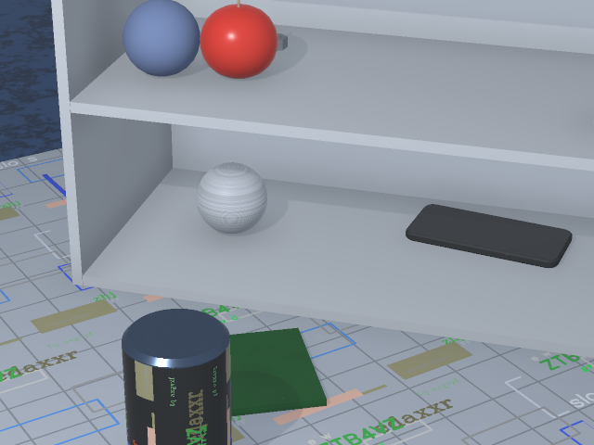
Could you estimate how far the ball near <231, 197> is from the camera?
124cm
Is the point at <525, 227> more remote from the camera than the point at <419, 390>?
yes
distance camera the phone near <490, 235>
127cm
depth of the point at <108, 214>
125cm
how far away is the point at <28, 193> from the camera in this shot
138cm
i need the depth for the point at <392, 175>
135cm
